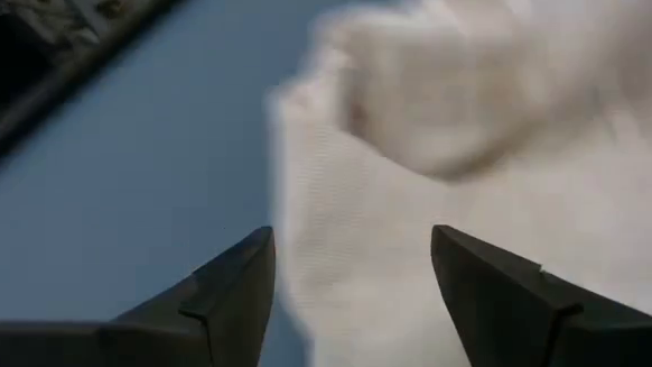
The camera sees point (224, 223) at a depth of 224 mm.
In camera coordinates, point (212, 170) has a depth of 251 mm.
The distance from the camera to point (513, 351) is 70 mm.
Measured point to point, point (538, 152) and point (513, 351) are 165 mm apart.
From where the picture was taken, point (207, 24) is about 365 mm away.
